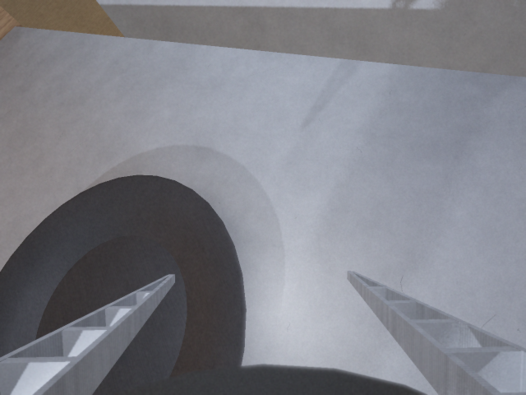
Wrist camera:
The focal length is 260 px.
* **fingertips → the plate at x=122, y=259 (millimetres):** 152
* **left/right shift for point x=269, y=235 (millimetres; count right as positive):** +6
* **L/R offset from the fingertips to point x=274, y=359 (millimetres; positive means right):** +9
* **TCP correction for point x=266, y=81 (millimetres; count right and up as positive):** (+7, +156)
